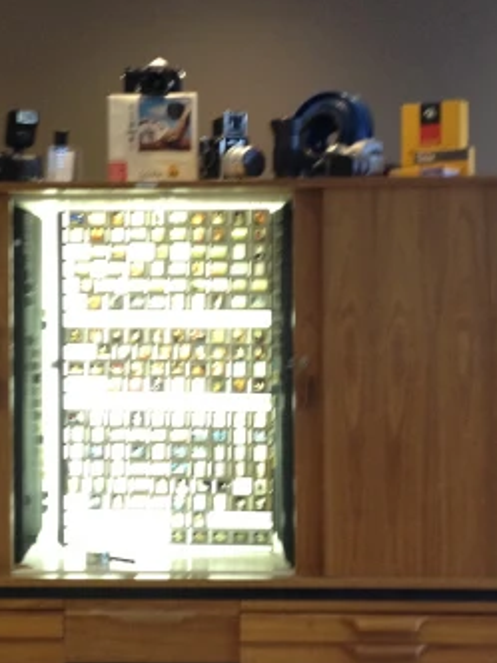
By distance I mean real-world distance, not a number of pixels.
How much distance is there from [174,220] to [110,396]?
501 mm

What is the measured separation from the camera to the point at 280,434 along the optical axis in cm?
328

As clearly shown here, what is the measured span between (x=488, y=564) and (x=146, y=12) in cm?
189

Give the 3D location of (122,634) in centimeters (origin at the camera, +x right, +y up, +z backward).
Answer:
(-31, -74, -309)

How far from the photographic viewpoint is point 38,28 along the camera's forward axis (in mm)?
3806

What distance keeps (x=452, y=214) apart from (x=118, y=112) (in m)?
0.87

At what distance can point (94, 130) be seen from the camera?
12.5ft

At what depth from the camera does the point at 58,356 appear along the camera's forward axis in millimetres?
3389

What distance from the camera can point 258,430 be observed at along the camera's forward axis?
3.40m

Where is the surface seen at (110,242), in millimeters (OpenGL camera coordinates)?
(-370, 238, -3386)

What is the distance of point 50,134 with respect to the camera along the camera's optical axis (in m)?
3.80

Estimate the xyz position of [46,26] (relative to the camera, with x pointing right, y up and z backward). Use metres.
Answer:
(-0.61, 0.92, -3.81)

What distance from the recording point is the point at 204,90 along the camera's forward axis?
12.6ft

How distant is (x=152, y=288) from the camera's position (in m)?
3.38

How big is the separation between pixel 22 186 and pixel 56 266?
388 millimetres

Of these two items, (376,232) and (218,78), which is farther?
(218,78)

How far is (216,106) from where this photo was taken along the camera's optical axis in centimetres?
384

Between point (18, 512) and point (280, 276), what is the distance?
0.90 metres

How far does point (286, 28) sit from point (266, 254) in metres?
0.85

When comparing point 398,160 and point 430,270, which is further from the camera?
point 398,160
